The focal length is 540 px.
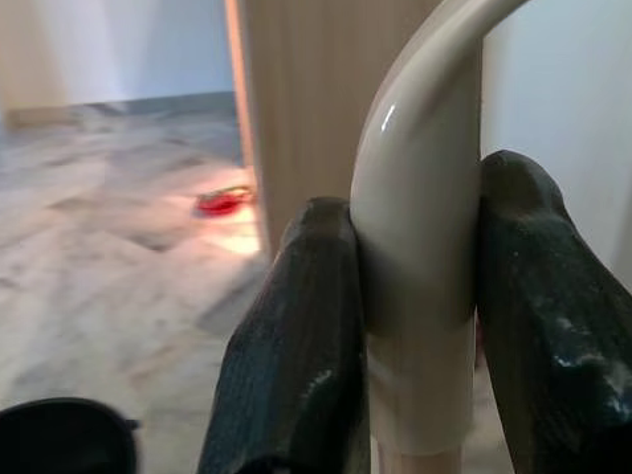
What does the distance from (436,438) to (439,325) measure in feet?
0.10

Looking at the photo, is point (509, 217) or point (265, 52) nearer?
point (509, 217)

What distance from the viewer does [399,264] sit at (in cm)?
8.1

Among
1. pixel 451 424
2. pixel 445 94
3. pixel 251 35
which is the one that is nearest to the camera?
pixel 445 94

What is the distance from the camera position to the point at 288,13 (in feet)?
3.00

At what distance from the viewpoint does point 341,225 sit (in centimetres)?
7.9

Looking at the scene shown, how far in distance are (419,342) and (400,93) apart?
1.63 inches

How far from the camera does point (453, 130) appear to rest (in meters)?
0.07

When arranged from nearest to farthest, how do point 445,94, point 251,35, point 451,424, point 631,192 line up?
1. point 445,94
2. point 451,424
3. point 631,192
4. point 251,35

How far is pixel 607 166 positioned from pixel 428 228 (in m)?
0.78

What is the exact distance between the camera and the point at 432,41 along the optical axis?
6.3cm

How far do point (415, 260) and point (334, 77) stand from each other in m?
0.94

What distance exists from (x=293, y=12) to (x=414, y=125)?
92.5 centimetres

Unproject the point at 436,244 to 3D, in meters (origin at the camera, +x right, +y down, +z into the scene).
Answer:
(0.018, 0.001, 0.079)

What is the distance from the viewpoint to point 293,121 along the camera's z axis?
1.00 meters

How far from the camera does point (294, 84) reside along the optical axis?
0.97 meters

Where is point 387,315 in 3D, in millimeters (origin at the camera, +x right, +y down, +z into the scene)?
(12, 13, 86)

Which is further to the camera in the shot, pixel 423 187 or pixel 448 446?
pixel 448 446

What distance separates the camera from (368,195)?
7.8 cm

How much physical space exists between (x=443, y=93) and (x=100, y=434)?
2.915ft

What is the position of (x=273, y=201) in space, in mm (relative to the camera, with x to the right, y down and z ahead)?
(-82, -72, 1076)

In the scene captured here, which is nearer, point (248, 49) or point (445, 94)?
point (445, 94)

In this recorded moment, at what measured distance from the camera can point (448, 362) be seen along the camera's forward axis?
9.2 cm
